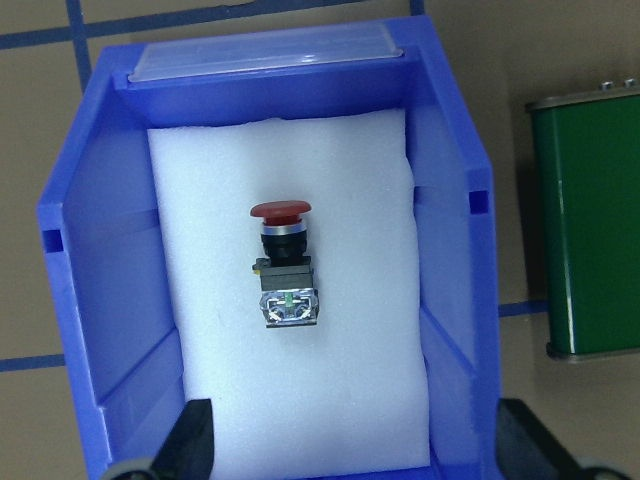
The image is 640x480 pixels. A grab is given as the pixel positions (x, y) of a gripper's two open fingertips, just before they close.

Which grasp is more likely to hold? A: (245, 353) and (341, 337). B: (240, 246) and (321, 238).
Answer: B

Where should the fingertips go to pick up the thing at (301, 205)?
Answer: [[232, 270], [332, 258]]

